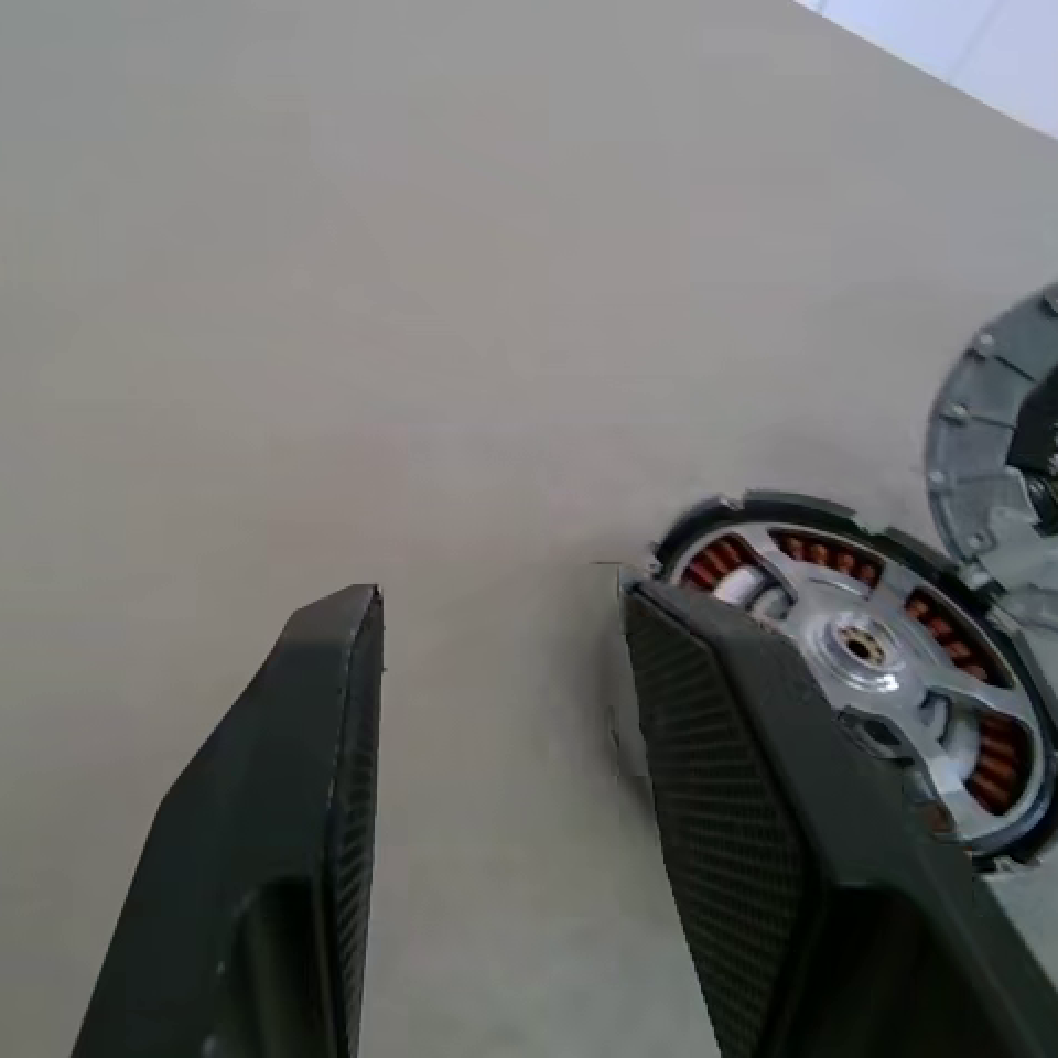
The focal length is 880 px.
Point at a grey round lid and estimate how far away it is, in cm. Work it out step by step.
Pixel: (1021, 413)
Opposite edges: (1019, 303), (1019, 620)
Apparent span = 620 - 303 = 317 px
Real span ≈ 7.3 cm
Depth = focal length * real span / apparent span = 880 * 7.3 / 317 = 20.3 cm
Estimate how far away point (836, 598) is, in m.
0.202
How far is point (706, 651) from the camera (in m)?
0.077
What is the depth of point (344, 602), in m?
0.092
